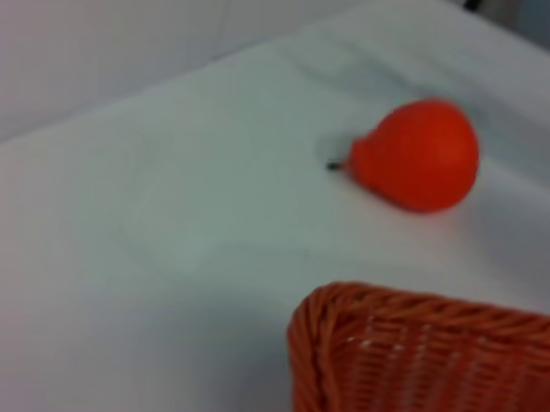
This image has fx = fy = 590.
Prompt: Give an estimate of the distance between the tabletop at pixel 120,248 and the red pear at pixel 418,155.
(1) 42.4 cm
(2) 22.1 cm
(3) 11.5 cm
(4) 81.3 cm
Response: 2

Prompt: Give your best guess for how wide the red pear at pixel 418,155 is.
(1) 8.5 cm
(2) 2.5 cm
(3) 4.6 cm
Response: 1

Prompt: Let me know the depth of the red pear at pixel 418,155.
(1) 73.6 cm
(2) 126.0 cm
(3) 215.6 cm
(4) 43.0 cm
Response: 4

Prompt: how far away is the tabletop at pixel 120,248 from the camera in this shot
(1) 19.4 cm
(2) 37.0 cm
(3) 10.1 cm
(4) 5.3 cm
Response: 2

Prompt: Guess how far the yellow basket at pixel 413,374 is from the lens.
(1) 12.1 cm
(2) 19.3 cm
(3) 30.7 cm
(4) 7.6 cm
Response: 3

